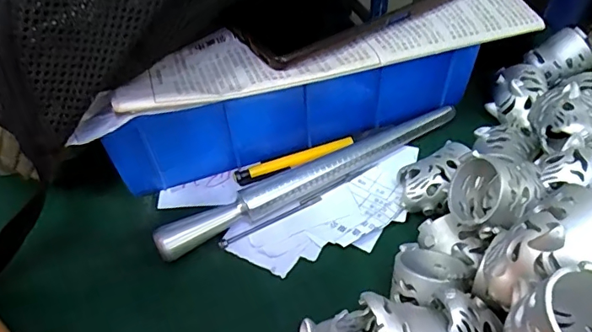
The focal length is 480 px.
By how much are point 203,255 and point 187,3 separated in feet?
0.53

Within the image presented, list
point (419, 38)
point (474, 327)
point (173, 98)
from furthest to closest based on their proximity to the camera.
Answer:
1. point (419, 38)
2. point (173, 98)
3. point (474, 327)

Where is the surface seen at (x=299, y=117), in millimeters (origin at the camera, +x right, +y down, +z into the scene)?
(3, -36, 358)

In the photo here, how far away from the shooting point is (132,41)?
0.786ft

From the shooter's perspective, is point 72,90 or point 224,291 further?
point 224,291

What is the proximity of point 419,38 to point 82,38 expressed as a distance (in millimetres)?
190

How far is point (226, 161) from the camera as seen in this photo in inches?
13.97

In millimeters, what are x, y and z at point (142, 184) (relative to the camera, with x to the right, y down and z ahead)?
(-107, 13, 338)

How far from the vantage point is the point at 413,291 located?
0.24 m

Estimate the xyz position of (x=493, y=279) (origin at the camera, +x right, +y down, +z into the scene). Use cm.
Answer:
(8.2, 4.7, 19.9)

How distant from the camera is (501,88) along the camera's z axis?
1.181 feet

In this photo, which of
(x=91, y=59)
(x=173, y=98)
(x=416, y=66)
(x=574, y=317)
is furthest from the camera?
(x=416, y=66)

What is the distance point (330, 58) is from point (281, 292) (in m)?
0.15

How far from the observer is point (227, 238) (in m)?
0.32

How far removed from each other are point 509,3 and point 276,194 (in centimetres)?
19.8

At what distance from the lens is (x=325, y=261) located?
1.016 feet

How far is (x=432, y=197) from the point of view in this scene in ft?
1.01

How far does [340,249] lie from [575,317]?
150mm

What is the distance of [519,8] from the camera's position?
12.38 inches

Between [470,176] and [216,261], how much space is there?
16.7cm

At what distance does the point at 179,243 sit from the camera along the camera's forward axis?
0.993ft

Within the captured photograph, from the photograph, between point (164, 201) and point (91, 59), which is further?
point (164, 201)

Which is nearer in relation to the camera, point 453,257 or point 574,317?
point 574,317
